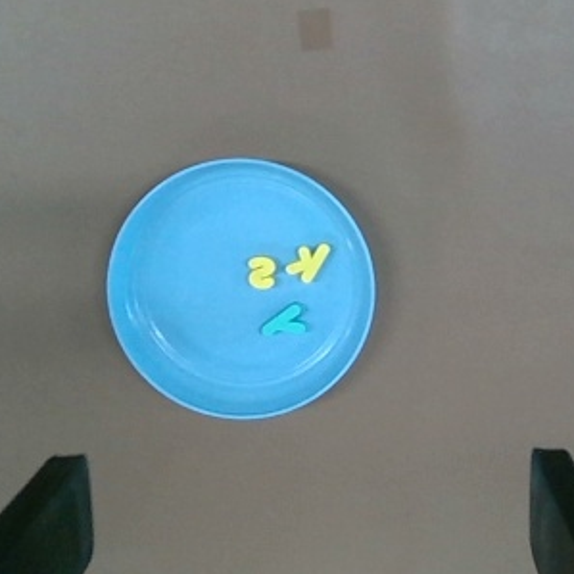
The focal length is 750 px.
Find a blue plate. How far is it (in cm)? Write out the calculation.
Pixel: (242, 321)
Edges: (108, 288), (373, 288)
Apparent size = 373 − 108 = 265 px
True size ≈ 19.6 cm
Depth = focal length × true size ÷ apparent size = 750 × 19.6 ÷ 265 = 55.5 cm
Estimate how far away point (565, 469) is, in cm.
13.7
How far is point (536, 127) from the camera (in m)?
0.564
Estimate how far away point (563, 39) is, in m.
0.556
